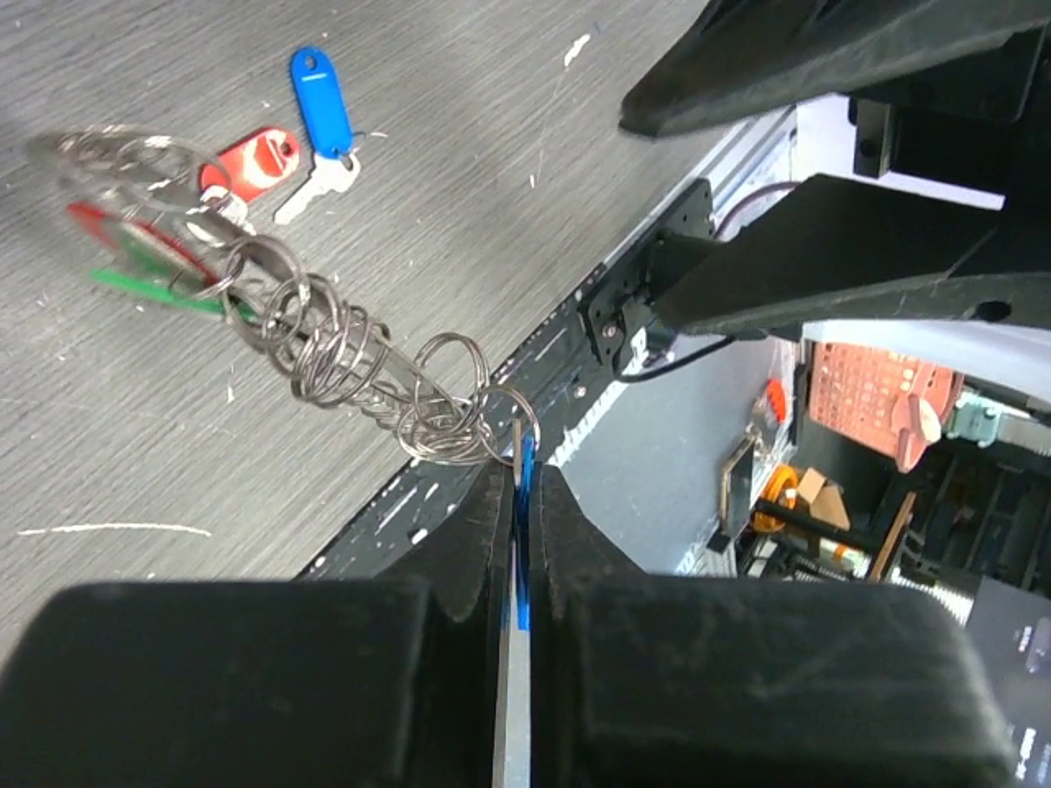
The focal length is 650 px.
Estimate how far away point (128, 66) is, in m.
0.24
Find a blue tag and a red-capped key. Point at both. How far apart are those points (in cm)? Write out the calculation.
Blue tag: at (316, 81), depth ~ 29.3 cm
Red-capped key: at (260, 160), depth ~ 28.5 cm
Offset across the image ~ 4.5 cm
Depth offset = 29.3 - 28.5 = 0.8 cm
Total distance = sqrt(offset across the image**2 + depth offset**2) = sqrt(4.5**2 + 0.8**2) = 4.6 cm
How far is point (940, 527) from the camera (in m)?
4.39
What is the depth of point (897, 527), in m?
2.88
